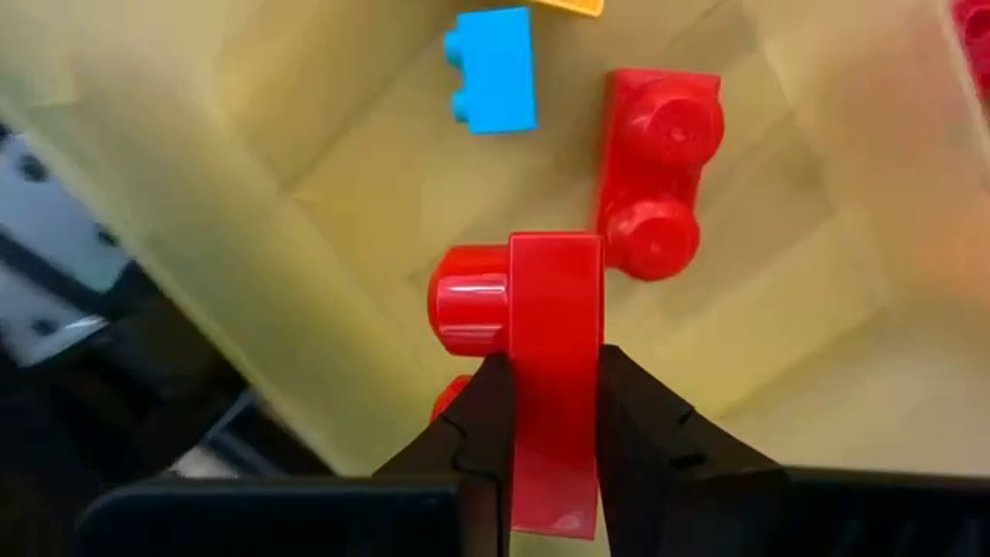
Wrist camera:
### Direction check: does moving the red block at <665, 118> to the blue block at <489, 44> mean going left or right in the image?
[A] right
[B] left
B

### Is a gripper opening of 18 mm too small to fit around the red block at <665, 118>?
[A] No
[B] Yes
B

